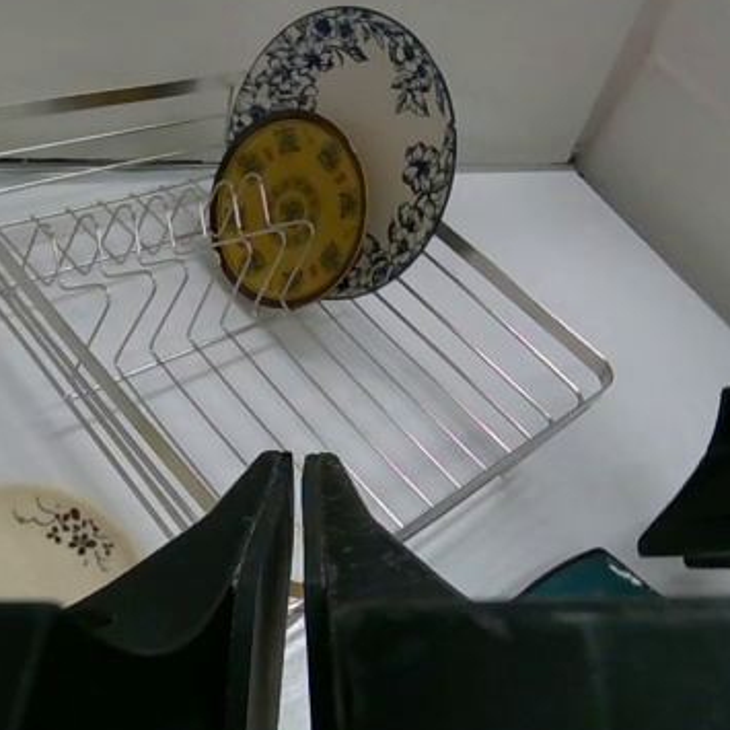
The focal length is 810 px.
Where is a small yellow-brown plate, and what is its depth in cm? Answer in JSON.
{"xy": [290, 186], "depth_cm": 61.7}
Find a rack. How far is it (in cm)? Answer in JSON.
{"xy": [432, 381], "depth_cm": 64.8}
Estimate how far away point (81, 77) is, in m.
0.66
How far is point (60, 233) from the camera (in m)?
0.64
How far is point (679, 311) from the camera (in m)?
0.84
